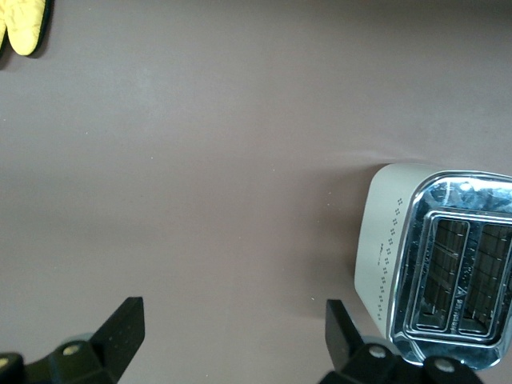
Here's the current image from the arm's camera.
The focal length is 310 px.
- sideways alignment to the toaster at pixel (435, 269): Right 24.7 cm.
- end effector advance needed to reach the toaster at pixel (435, 269): 23.2 cm.
